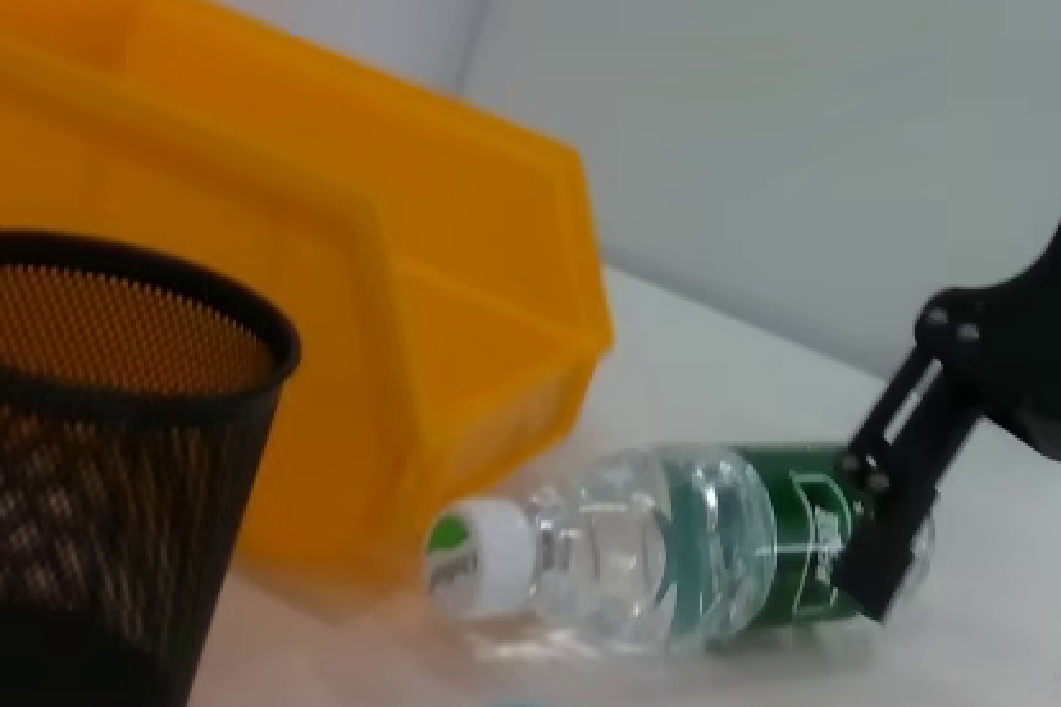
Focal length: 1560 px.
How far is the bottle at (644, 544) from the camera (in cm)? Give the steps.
True span ~ 5.8 cm
Endpoints: (644, 449), (644, 646)
Span in the image = 646 - 449 = 197 px
Distance from the camera = focal length * true span / span in the image = 1560 * 5.8 / 197 = 45.9 cm
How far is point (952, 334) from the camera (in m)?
0.392
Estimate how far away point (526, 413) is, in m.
0.496
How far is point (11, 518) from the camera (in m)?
0.303
